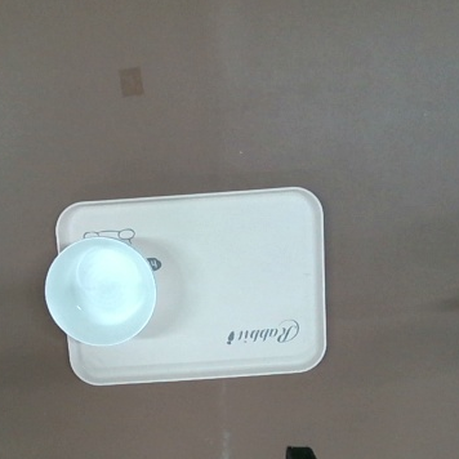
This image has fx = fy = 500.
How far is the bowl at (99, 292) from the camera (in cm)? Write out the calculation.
Real size ≈ 11.9 cm
Opposite edges: (45, 291), (155, 291)
Apparent size = 155 - 45 = 110 px
Depth = focal length × real size / apparent size = 500 × 11.9 / 110 = 54.1 cm
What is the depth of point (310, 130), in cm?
55.9
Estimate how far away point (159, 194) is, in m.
0.572
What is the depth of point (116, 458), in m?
0.623
